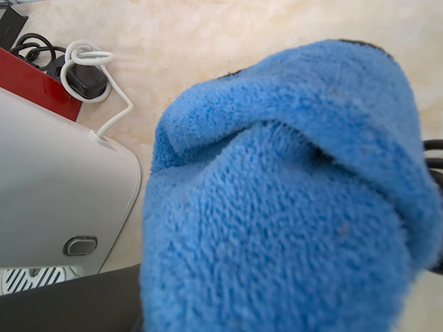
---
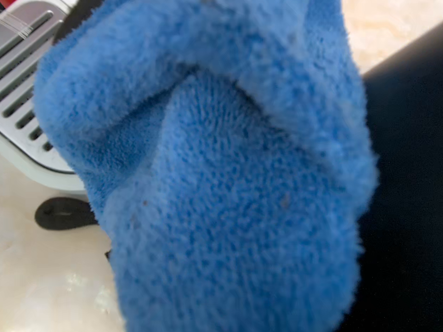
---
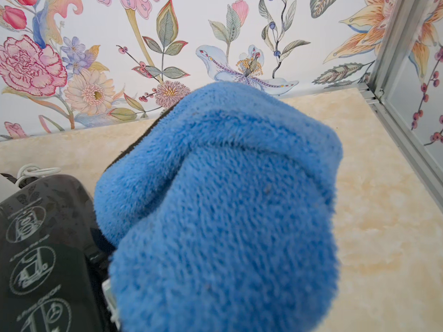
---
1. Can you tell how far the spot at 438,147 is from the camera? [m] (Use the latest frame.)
0.449
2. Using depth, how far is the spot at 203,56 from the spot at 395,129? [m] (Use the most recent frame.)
0.416
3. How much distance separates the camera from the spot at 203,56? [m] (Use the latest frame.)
0.491
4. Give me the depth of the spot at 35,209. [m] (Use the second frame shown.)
0.134
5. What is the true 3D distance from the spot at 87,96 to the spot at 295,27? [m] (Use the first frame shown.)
0.279
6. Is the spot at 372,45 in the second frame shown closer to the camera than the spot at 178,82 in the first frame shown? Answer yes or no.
Yes.
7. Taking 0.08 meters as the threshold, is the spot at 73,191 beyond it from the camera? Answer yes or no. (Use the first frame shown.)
Yes.
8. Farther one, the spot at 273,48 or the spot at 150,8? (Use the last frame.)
spot at 273,48
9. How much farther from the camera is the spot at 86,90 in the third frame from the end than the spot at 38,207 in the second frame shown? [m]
0.178
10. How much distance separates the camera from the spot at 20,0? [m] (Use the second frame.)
0.115
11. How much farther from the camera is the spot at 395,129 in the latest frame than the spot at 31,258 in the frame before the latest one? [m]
0.363
